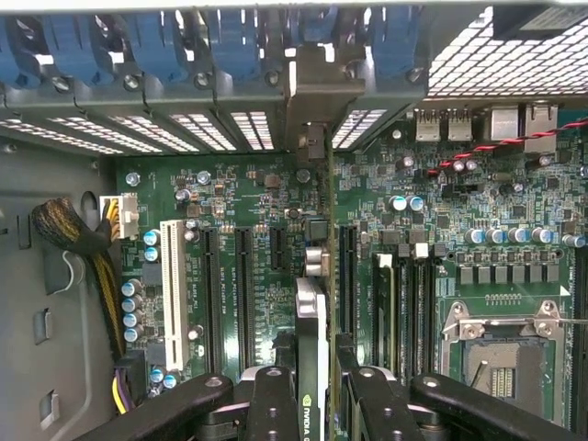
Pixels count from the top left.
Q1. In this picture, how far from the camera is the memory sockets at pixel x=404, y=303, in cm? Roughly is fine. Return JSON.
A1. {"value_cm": 22}

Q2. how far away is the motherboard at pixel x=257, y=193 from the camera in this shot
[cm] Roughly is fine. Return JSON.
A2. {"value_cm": 21}

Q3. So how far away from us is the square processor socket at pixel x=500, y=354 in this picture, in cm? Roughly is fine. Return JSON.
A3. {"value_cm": 22}

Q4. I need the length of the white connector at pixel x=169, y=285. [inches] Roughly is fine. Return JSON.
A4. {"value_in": 3}

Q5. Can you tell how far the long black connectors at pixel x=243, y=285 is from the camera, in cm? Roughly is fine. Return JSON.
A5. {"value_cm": 22}

